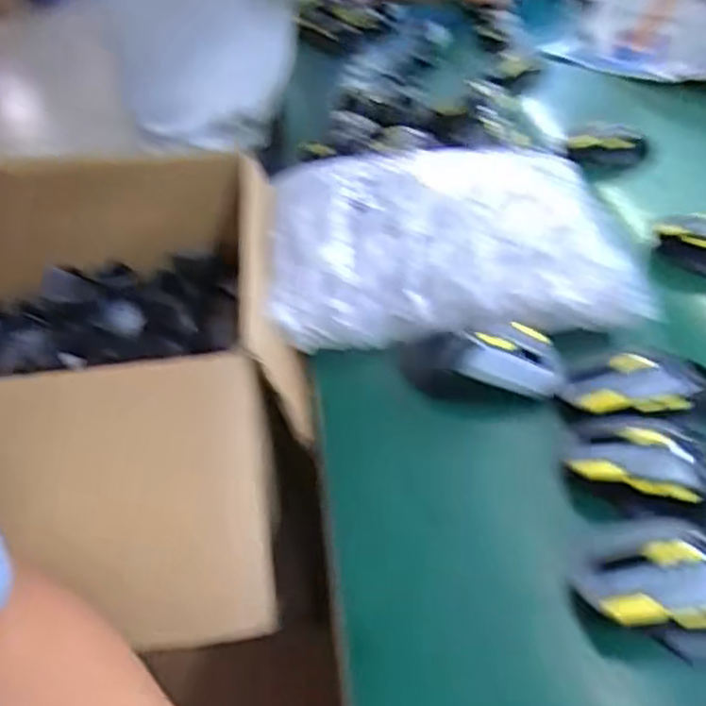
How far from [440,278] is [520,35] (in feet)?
3.018

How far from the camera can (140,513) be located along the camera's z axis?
1.701 ft

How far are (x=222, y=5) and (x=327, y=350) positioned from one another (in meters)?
0.980

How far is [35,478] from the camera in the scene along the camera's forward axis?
0.493 m

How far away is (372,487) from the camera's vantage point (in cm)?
52.7

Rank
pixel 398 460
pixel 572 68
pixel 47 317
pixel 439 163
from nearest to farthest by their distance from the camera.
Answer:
pixel 398 460 → pixel 439 163 → pixel 47 317 → pixel 572 68

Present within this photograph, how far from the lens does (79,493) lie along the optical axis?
0.504 m

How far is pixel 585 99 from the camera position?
1098 millimetres

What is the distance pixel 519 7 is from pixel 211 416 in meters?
1.134

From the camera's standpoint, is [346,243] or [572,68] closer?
[346,243]

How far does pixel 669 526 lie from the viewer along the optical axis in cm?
45.4

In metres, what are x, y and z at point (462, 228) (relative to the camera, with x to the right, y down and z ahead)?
(0.092, -0.104, 0.571)

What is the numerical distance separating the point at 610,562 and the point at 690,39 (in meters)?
0.971

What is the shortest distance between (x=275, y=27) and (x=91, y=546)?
1022 mm

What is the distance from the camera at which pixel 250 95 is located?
150.3 cm

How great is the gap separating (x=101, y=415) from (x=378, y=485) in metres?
0.211

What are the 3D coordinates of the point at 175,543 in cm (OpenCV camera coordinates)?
(-13.9, 14.9, 53.0)

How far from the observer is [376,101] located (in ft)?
3.211

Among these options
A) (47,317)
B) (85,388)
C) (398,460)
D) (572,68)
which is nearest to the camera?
(85,388)

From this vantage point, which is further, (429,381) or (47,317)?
(47,317)

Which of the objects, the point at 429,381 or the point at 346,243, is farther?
the point at 346,243

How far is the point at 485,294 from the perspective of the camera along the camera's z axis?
543 millimetres

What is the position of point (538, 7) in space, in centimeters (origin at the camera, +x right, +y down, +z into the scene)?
(35.8, -66.8, 130.8)
